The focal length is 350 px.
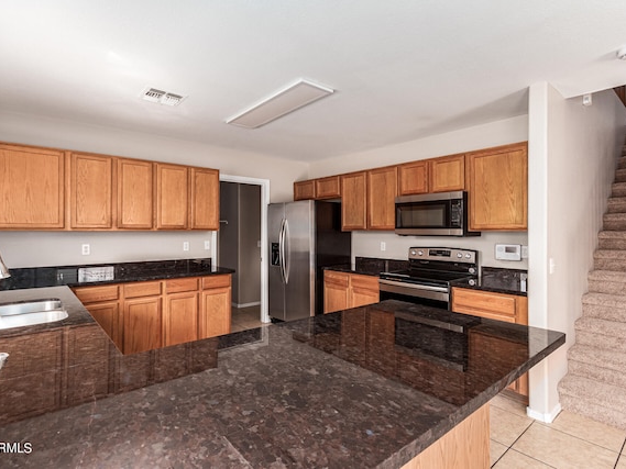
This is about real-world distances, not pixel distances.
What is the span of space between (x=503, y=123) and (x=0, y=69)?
4.06 m

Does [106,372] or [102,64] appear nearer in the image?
[106,372]

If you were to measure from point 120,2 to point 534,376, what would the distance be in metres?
3.44

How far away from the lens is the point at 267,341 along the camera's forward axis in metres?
1.28

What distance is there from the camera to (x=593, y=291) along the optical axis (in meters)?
3.40

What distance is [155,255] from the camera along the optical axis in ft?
13.1

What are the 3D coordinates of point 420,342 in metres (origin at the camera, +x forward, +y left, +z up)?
(1.27, -0.38, -0.38)

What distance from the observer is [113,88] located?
2609 mm

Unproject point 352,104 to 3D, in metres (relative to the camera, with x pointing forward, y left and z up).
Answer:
(3.00, -0.33, 1.10)

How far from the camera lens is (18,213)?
116 inches

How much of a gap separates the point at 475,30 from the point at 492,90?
3.14ft

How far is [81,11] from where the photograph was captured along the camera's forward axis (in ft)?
5.63

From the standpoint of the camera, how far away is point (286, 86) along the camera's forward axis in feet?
8.55

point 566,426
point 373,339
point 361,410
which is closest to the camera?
point 361,410

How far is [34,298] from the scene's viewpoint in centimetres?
219

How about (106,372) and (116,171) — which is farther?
(116,171)

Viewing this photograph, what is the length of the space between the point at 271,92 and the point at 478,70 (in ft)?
4.81

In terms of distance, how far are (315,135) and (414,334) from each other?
2982 millimetres

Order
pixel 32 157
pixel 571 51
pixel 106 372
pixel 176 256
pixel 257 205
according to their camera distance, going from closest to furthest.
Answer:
1. pixel 106 372
2. pixel 571 51
3. pixel 32 157
4. pixel 176 256
5. pixel 257 205

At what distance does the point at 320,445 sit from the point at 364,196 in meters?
3.80

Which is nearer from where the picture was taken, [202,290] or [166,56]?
[166,56]

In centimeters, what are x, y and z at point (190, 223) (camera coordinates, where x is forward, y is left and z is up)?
(392, 136, 12)

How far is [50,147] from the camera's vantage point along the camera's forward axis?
10.5 feet
